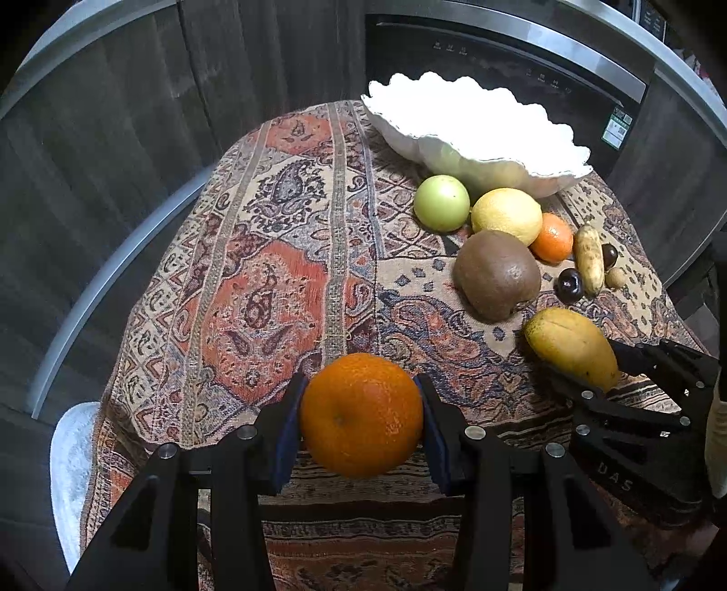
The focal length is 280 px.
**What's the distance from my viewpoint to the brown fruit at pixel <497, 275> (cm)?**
15.5 centimetres

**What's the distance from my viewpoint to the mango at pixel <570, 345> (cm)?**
13.2 centimetres

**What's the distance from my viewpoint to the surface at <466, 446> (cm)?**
7.0 centimetres

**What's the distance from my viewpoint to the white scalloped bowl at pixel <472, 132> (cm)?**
31.4 centimetres

